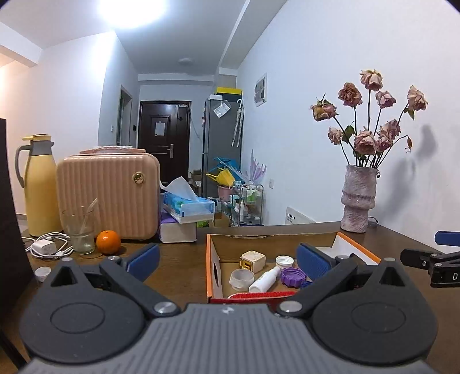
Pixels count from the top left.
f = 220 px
Between the white bottle located at (269, 277) and the tissue box located at (184, 211), the more distant from the lens is the tissue box.
For the tissue box located at (184, 211), the width is 5.9 cm.
From the tissue box located at (184, 211) to the white bottle located at (269, 277) it is 26.6 cm.
